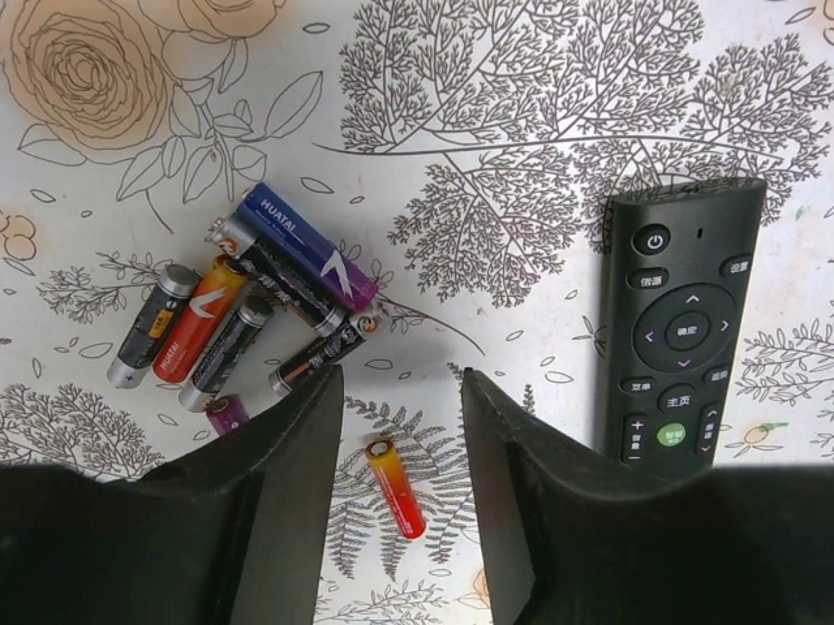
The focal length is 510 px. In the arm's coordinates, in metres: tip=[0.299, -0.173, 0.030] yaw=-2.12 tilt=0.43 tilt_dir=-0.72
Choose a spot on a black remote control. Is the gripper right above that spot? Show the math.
Black remote control: pixel (684, 237)
Spot straight below the gripper: (399, 354)
Offset right in the picture ≈ 0.074 m
Offset up in the picture ≈ 0.043 m
Picture right, in the arm's axes = (cos(yaw), sin(yaw)) = (cos(-2.12), sin(-2.12)) = (-0.522, -0.853)
Picture up, in the arm's axes = (-sin(yaw), cos(yaw)) = (0.853, -0.522)
Move = offset right × picture right + offset up × picture up = 0.074 × (-0.522, -0.853) + 0.043 × (0.853, -0.522) = (-0.002, -0.086) m
New position = tip + move = (0.299, -0.173) + (-0.002, -0.086) = (0.297, -0.259) m
Distance to move = √((-0.002)² + (-0.086)²) = 0.086 m
Lined up (within 0.02 m)? 0.086 ≥ 0.02, so no
